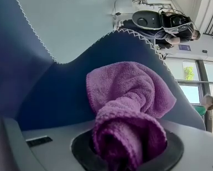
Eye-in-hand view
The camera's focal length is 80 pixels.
> Report the depth value at the spot at pixel (195,18). Give it in cm.
Approx. 120.4 cm.
> Say how much deeper the spot at pixel (196,24) sits than the spot at pixel (196,35). Give it in cm.
Approx. 63.9 cm.
> depth of the spot at pixel (177,31)
Give it in cm.
Approx. 75.3 cm.
> Given the spot at pixel (202,66) and the spot at pixel (90,27), return the one closer to the camera.
The spot at pixel (90,27).
> Find out if the spot at pixel (158,58) is farther than 8 cm from the camera
Return a boolean.
True
